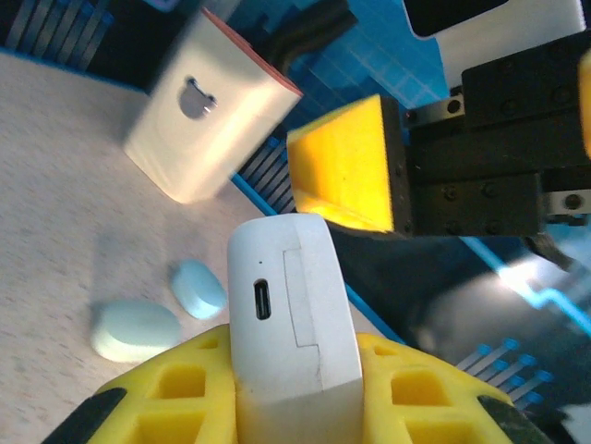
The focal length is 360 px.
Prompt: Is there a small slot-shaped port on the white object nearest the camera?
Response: Yes, there is.

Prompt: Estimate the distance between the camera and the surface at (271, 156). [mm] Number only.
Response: 704

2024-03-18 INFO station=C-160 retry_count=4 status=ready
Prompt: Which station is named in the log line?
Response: The station named in the log line is C-160.

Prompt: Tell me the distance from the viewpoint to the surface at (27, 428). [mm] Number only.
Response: 188

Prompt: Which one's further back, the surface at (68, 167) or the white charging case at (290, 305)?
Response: surface at (68, 167)

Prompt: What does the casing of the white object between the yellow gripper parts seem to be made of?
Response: Smooth plastic

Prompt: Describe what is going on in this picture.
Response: Yellow and black gripper parts surround a white object with rounded edges at the bottom center. Behind it, a pale container with a dark mark and two smooth, rounded pieces rest on a light speckled surface. A dark and blue patterned area fills much of the right side and the top.

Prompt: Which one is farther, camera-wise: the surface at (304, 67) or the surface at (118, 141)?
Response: surface at (304, 67)

